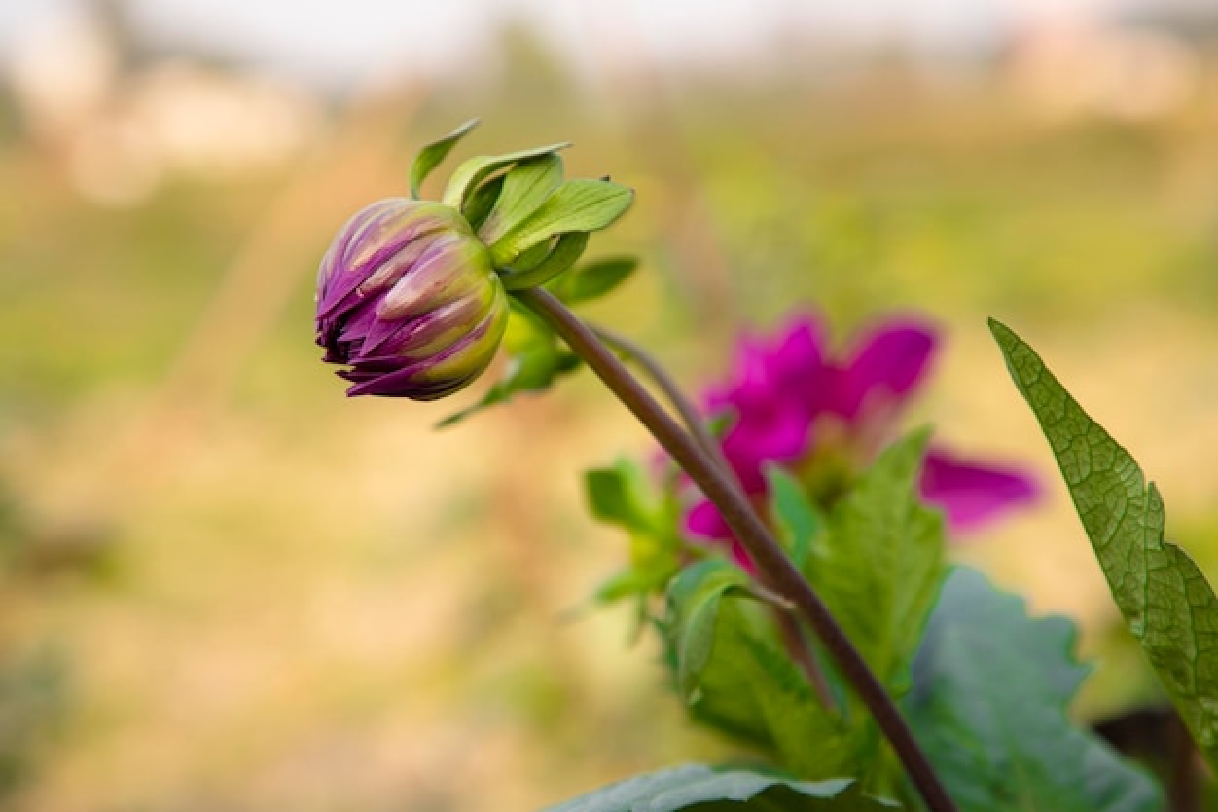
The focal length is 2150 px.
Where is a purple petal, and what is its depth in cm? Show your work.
Location: (973, 489)
Edges: (921, 483), (1036, 497)
Apparent size = sqrt((1036 - 921)^2 + (497 - 483)^2) = 116 px
True size ≈ 2.3 cm
Depth = focal length * true size / apparent size = 2150 * 2.3 / 116 = 42.6 cm
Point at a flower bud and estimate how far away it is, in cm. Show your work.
Location: (409, 300)
Edges: (392, 199), (427, 400)
Apparent size = sqrt((427 - 392)^2 + (400 - 199)^2) = 204 px
True size ≈ 2.5 cm
Depth = focal length * true size / apparent size = 2150 * 2.5 / 204 = 26.3 cm
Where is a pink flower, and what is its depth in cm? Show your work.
Location: (843, 421)
Edges: (711, 390), (1034, 483)
Apparent size = sqrt((1034 - 711)^2 + (483 - 390)^2) = 336 px
True size ≈ 6.5 cm
Depth = focal length * true size / apparent size = 2150 * 6.5 / 336 = 41.6 cm
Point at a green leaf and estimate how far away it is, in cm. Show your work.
Location: (882, 561)
Edges: (886, 686), (890, 446)
Apparent size = sqrt((890 - 886)^2 + (686 - 446)^2) = 240 px
True size ≈ 3.5 cm
Depth = focal length * true size / apparent size = 2150 * 3.5 / 240 = 31.4 cm
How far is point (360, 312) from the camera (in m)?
0.266
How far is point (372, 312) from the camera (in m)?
0.265
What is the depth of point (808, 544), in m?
0.329
